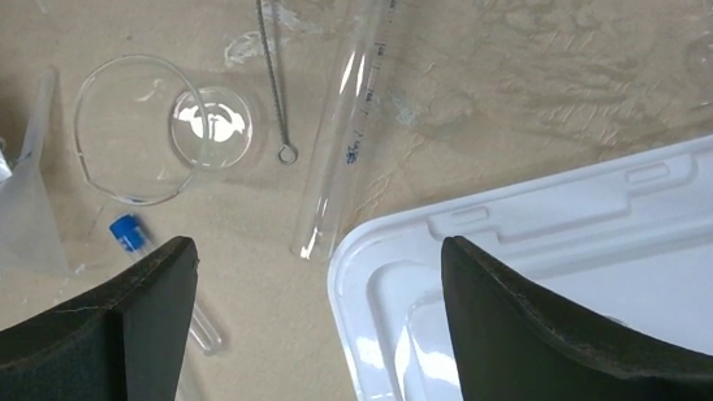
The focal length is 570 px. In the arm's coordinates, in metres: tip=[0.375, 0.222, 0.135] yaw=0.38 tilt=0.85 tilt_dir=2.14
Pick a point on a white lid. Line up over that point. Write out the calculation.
White lid: at (694, 236)
Going straight down, the gripper lands at: (375, 206)
Gap right in the picture ~ 0.134 m
Gap up in the picture ~ -0.008 m
Picture right, in the arm's axes = (cos(yaw), sin(yaw)) = (cos(0.38), sin(0.38)) = (0.929, 0.371)
Picture up, in the arm's axes = (-sin(yaw), cos(yaw)) = (-0.371, 0.929)
Move = gap right * picture right + gap up * picture up = 0.134 * (0.929, 0.371) + (-0.008) * (-0.371, 0.929) = (0.127, 0.042) m
Goal = tip + move = (0.375, 0.222) + (0.127, 0.042) = (0.502, 0.264) m
Length of the move = sqrt(0.127**2 + 0.042**2) = 0.134 m
Lined up before the move (within 0.02 m)? 0.134 >= 0.02, so no
